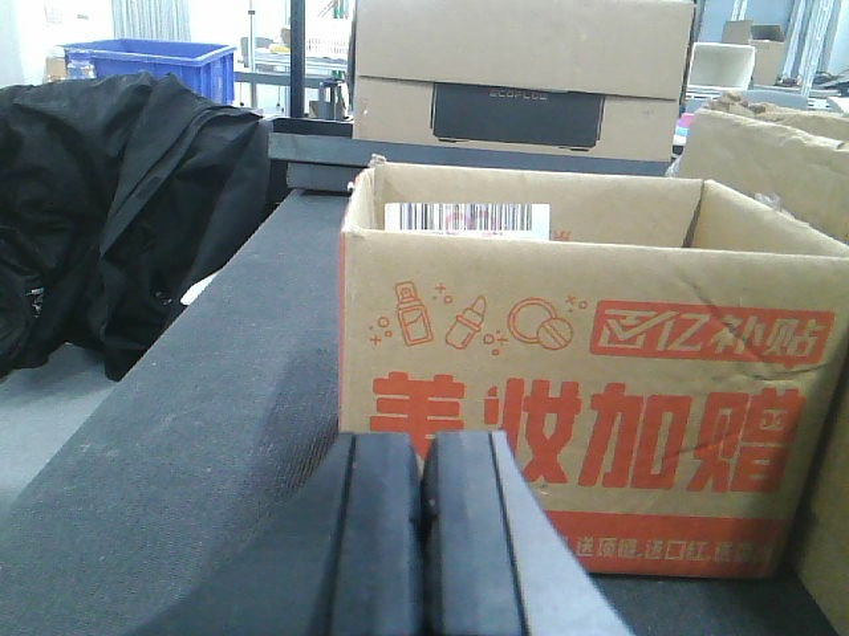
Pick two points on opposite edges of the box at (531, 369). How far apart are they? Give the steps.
Real size ≈ 20.3 cm
Endpoints: (341, 359), (833, 385)
Size in pixels = √((833 − 341)² + (385 − 359)²) = 493 px
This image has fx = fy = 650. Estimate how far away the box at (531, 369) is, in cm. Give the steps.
Distance = focal length × real size / size in pixels = 650 × 20.3 / 493 = 26.8 cm
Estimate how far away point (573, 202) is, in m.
0.41
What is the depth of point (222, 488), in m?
0.34
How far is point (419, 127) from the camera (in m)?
0.92
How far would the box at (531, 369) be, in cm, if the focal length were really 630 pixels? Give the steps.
Distance = focal length × real size / size in pixels = 630 × 20.3 / 493 = 25.9 cm
